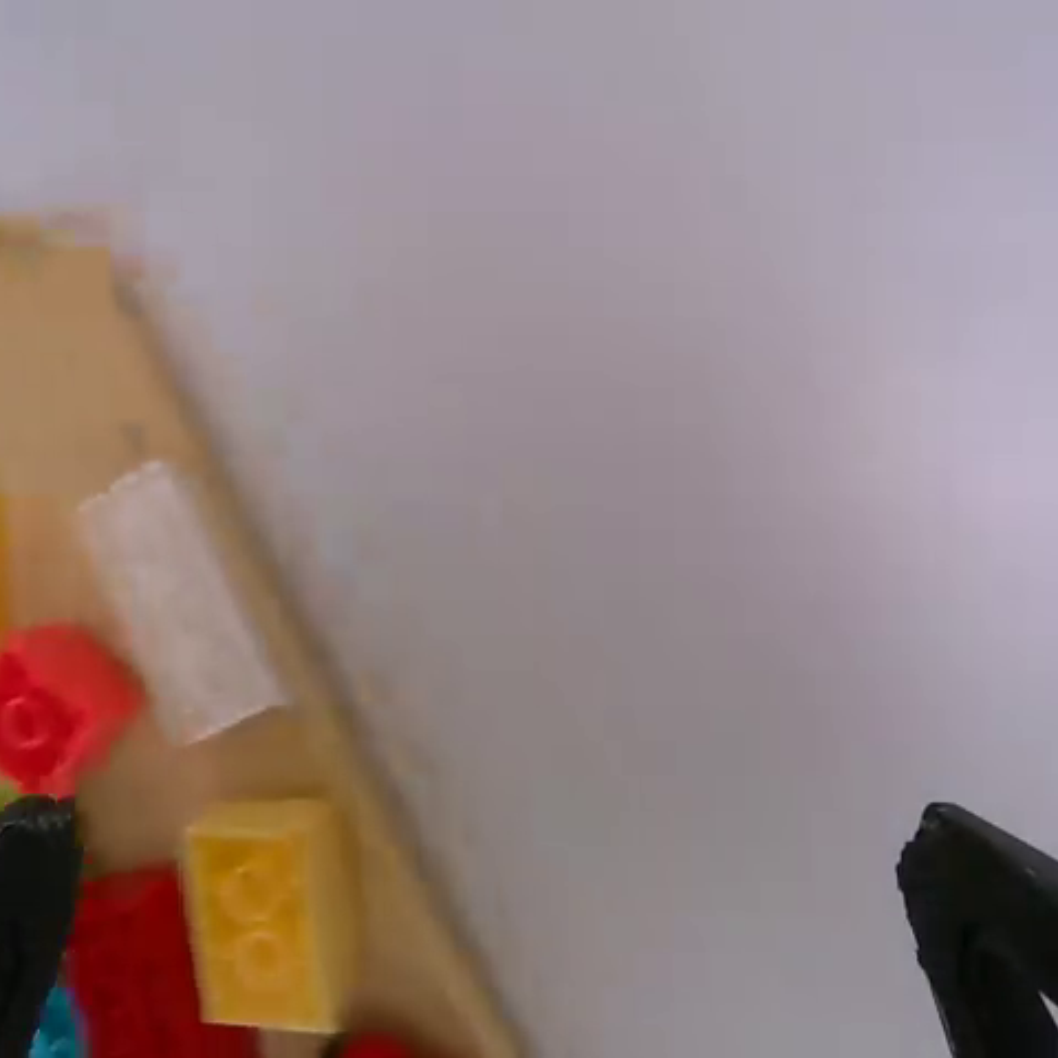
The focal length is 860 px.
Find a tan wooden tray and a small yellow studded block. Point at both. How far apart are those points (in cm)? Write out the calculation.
Tan wooden tray: pixel (25, 397), depth ≈ 22.5 cm
Small yellow studded block: pixel (261, 913), depth ≈ 19.4 cm
Gap in the image plane ≈ 14.1 cm
Depth gap = 22.5 - 19.4 = 3.1 cm
Distance = √(gap in the image plane² + depth gap²) = √(14.1² + 3.1²) = 14.4 cm
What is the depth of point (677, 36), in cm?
17.2
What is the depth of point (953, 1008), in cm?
8.5
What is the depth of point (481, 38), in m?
0.183
